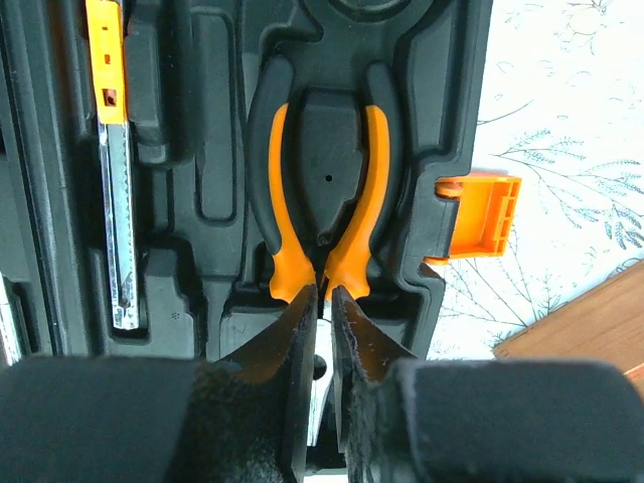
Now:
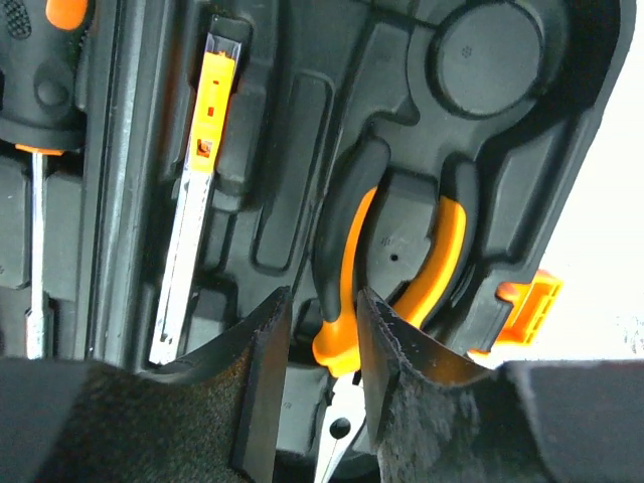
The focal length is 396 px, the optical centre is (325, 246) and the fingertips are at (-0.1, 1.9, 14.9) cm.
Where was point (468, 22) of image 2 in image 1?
out of view
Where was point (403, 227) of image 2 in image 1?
[329, 145]
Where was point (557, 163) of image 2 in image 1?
[462, 39]
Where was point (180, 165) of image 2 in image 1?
[95, 121]
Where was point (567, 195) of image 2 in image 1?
[481, 71]
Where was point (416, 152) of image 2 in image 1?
[328, 67]
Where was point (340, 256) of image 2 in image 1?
[266, 183]
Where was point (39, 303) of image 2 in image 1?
[4, 289]
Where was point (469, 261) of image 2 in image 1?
[404, 165]
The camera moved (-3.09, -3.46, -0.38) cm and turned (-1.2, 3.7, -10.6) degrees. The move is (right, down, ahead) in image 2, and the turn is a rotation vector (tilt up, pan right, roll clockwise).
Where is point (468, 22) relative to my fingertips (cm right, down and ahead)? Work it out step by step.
Same point in image 1: out of view, so can't triangulate
Estimated depth ≈ 13.1 cm
Right of the camera = (x − centre x) × depth ÷ focal length = (468 − 325) × 13.1 ÷ 396 = 4.7 cm
Down from the camera = (y − centre y) × depth ÷ focal length = (22 − 246) × 13.1 ÷ 396 = -7.4 cm
From the fingertips = (right, down, depth) − fingertips = (4.7, -7.4, 13.1) − (-0.1, 1.9, 14.9) = (4.8, -9.3, -1.8) cm
Between the fingers? no
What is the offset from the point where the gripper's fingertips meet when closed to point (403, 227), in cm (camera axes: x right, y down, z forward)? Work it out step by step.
Same point in image 1: (329, 145)
Lens distortion: small
Corrected for the turn = (329, 145) rotated by (1.2, -3.7, 10.6) degrees = (323, 136)
Disparity in y = 136 − 227 = -91 px
Pixels from centre = 136 − 246 = -110 px
Depth = (focal length × move down − pixels from centre × move ahead) ÷ disparity = (396 × (-3.46) − (-110) × (-0.38)) ÷ (-91) = (-1370.16 − 41.8) ÷ (-91) = -1411.96 ÷ (-91) = 15.5 cm
Right of the camera = (x − centre x) × depth ÷ focal length = (403 − 325) × 15.5 ÷ 396 = 3.1 cm
Down from the camera = (y − centre y) × depth ÷ focal length = (227 − 246) × 15.5 ÷ 396 = -0.7 cm
From the fingertips = (right, down, depth) − fingertips = (3.1, -0.7, 15.5) − (-0.1, 1.9, 14.9) = (3.2, -2.6, 0.6) cm
Between the fingers? no
